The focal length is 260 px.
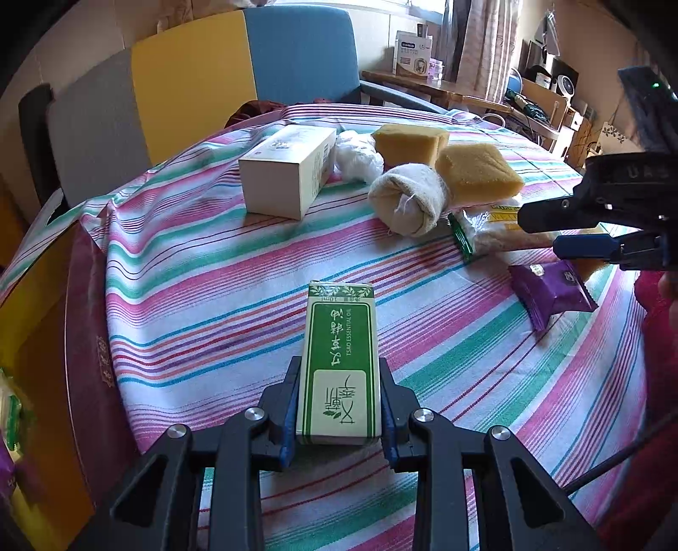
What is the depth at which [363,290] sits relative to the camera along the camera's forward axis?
11.8 cm

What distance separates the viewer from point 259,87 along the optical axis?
23.20 inches

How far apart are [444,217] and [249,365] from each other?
196 millimetres

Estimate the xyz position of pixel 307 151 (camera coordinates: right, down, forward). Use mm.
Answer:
(-22, -109, 174)

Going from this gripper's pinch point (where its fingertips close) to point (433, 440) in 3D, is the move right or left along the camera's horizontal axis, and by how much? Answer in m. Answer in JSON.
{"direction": "right", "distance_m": 0.028}

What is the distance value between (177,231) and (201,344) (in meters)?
0.117

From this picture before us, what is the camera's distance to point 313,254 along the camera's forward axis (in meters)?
0.177

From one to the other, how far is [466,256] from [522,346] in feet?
0.261

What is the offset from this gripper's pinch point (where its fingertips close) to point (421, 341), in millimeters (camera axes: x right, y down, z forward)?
(48, -10, 9)

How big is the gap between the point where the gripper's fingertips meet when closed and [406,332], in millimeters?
44

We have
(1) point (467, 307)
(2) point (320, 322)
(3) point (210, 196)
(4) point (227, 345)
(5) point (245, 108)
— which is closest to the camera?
(2) point (320, 322)

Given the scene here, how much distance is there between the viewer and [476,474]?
0.060 metres

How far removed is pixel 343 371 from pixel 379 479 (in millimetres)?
56

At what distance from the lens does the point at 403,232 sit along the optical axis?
17.9 cm

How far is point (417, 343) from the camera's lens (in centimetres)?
13.9

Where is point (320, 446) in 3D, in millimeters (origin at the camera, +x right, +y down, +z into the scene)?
(-7, 68, 104)

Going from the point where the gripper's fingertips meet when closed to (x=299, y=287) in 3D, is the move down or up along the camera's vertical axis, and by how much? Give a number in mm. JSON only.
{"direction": "up", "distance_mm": 40}

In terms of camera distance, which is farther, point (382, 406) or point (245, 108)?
point (245, 108)

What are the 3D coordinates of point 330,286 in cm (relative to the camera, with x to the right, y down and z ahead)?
(-0.3, -0.5, 11.9)

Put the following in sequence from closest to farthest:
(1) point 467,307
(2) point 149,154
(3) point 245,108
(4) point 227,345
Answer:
(4) point 227,345
(1) point 467,307
(3) point 245,108
(2) point 149,154

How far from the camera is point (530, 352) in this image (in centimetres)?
13.2

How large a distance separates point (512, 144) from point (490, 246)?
454 mm

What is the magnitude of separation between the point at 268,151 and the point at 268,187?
0.099 feet

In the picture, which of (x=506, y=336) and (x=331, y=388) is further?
(x=506, y=336)

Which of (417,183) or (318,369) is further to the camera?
(417,183)

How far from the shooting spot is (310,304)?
0.113 m

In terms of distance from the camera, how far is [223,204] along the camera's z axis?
0.701 feet
